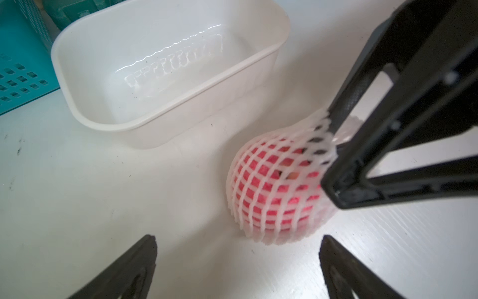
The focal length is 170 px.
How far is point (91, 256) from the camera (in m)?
0.158
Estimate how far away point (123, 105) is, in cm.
21.9
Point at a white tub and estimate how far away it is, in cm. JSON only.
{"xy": [153, 62], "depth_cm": 24.7}
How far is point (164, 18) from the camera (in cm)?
23.0
